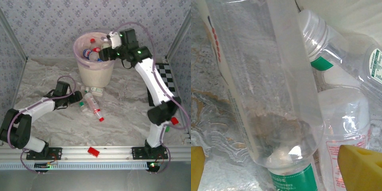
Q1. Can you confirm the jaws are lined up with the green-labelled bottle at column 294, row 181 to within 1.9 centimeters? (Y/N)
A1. N

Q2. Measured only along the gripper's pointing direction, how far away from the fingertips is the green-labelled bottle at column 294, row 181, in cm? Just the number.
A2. 1.0

